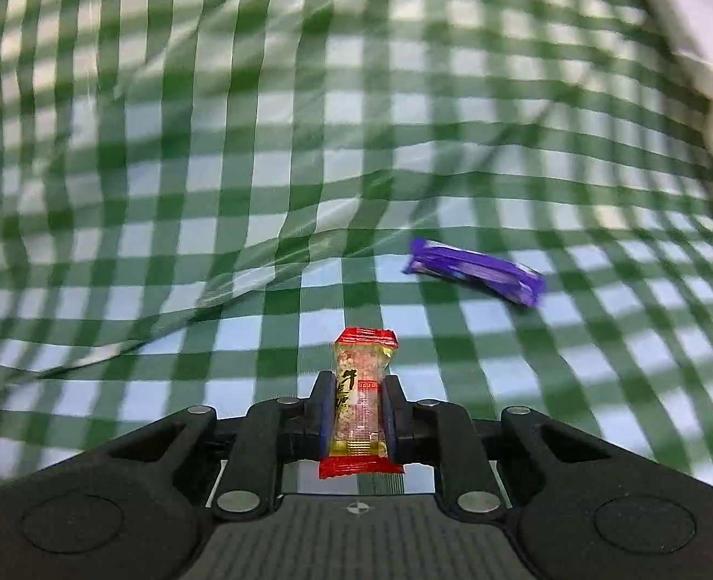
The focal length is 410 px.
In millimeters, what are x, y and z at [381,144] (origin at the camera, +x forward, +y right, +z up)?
(330, 21, 123)

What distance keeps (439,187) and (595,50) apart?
27.1 cm

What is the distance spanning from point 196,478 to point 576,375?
241mm

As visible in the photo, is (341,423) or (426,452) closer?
(426,452)

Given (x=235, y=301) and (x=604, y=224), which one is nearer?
(x=235, y=301)

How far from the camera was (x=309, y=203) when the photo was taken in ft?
1.045

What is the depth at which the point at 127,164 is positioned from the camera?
308mm

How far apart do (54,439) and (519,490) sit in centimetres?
28.3

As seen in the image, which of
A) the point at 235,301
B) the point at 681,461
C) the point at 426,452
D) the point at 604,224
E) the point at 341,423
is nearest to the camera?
the point at 426,452

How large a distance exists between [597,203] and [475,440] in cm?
39.6

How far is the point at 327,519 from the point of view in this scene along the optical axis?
53 millimetres

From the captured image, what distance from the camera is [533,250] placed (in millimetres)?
339

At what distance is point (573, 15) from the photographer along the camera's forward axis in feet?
1.103

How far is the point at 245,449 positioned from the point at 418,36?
380 mm

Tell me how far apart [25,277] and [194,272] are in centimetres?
20.3

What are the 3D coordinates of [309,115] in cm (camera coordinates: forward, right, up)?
(33.0, -4.1, 15.1)

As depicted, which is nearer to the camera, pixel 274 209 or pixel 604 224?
pixel 274 209

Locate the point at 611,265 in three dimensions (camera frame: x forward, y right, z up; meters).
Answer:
(0.316, 0.230, 0.022)

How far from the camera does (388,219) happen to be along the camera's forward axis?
330 millimetres

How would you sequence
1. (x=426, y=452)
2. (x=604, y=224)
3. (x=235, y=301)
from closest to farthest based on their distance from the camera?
1. (x=426, y=452)
2. (x=235, y=301)
3. (x=604, y=224)

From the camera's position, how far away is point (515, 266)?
28.5 centimetres

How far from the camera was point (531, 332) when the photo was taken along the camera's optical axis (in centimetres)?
26.8

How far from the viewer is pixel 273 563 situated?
0.143 ft
